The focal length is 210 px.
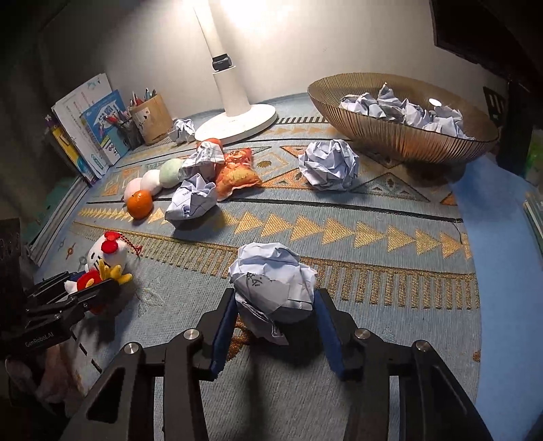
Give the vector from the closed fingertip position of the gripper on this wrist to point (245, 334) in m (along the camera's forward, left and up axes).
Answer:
(0.005, 0.021, -0.029)

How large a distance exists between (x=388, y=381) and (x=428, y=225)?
156 mm

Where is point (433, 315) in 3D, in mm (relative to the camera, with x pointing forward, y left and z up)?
(109, -113, -53)

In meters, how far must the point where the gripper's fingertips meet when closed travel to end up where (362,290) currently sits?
0.061

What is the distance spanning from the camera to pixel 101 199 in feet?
1.118

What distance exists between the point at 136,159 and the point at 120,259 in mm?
402

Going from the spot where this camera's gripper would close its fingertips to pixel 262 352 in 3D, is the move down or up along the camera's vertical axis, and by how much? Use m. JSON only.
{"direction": "down", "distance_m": 0.038}

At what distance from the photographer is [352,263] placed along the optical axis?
148 mm

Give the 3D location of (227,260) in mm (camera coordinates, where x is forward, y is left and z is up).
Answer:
(175, 39, -17)

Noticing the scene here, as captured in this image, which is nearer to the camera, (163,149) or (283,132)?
(283,132)

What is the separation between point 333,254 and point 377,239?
0.040 meters

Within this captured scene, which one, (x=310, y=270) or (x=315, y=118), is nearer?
(x=310, y=270)

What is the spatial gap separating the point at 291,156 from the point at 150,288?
22.2cm

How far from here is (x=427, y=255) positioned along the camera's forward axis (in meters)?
0.136

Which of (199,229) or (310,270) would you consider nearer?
(310,270)

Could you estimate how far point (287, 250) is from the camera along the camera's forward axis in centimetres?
12.1

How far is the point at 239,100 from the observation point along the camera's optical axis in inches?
12.89

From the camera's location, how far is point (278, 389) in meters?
0.108

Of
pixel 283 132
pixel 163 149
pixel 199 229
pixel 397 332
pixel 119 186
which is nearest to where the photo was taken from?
pixel 397 332

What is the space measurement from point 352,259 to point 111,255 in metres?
0.204

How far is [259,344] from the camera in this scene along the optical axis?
0.129 meters

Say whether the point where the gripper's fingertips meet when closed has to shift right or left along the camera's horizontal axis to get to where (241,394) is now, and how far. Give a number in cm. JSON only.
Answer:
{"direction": "left", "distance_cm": 2.3}

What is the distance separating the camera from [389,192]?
0.597 feet

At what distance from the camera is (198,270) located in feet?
0.576

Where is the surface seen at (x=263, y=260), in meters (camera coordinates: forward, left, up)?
(0.115, 0.006, -0.011)

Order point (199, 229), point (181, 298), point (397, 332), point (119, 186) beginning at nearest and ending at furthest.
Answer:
point (397, 332), point (181, 298), point (199, 229), point (119, 186)

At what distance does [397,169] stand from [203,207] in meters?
0.215
